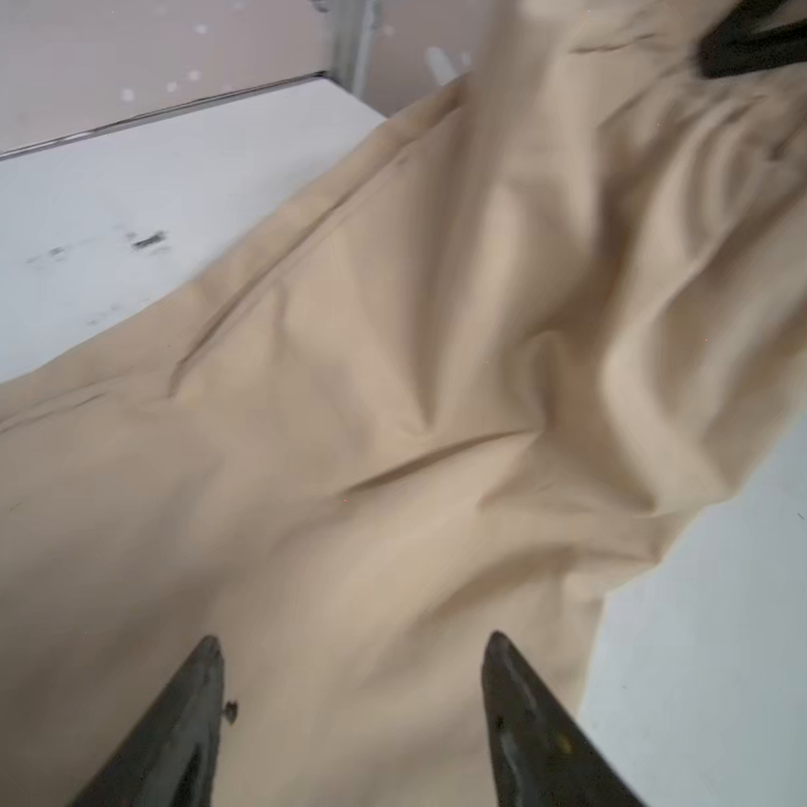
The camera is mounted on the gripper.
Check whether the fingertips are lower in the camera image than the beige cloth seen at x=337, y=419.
Yes.
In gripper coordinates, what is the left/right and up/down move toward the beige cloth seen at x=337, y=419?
It's 0.005m to the left and 0.041m down in the gripper's frame.
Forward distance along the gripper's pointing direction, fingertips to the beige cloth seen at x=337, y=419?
0.165m or so.
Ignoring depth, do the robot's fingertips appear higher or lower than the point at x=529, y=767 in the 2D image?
In the 2D image, the robot's fingertips appear higher than the point at x=529, y=767.
